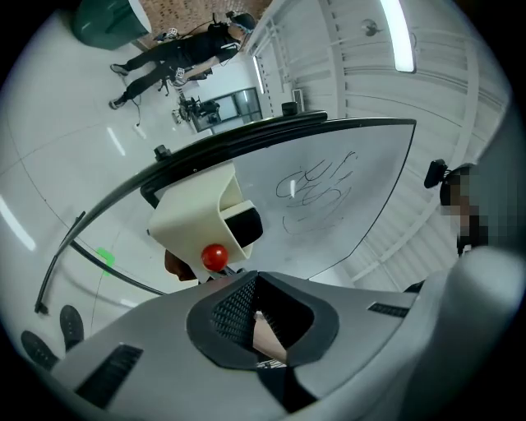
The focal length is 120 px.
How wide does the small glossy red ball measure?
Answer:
approx. 2.8 cm
